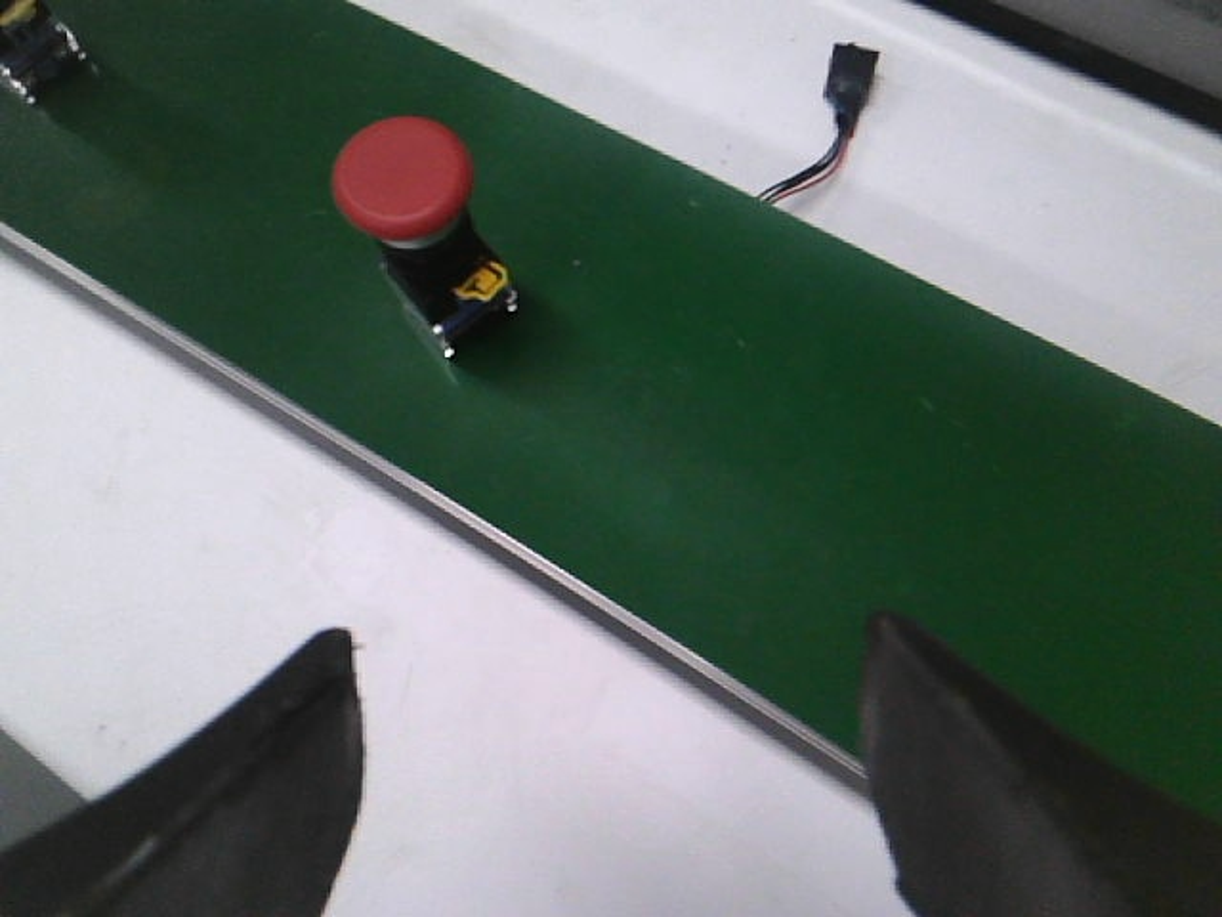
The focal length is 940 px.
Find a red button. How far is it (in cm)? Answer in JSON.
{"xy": [405, 172], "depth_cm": 23.7}
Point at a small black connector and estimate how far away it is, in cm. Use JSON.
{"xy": [850, 67], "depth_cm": 41.4}
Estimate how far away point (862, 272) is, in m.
0.318
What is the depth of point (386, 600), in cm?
35.8
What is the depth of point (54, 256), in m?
0.337
